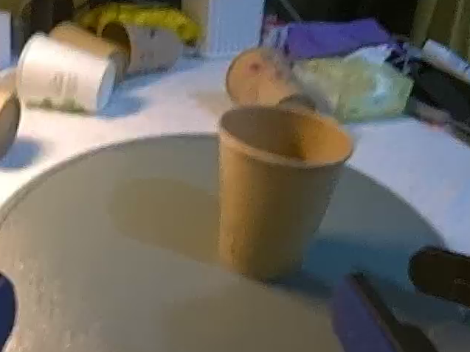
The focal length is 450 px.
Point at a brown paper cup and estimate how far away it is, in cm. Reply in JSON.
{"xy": [275, 193], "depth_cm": 21.1}
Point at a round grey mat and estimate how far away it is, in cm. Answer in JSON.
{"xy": [129, 348], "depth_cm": 20.1}
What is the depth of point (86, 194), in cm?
31.2
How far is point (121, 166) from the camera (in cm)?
35.0
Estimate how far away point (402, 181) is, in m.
0.364
